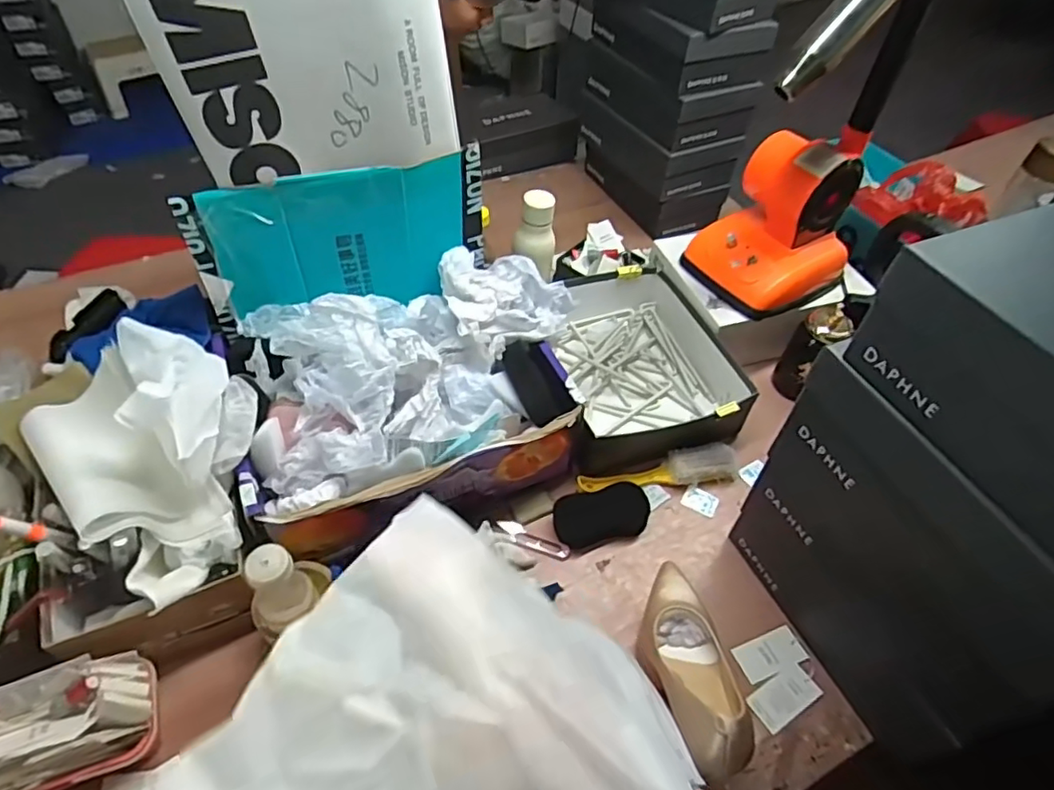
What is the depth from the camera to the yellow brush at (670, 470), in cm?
85.8
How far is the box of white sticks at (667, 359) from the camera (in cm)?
97.4
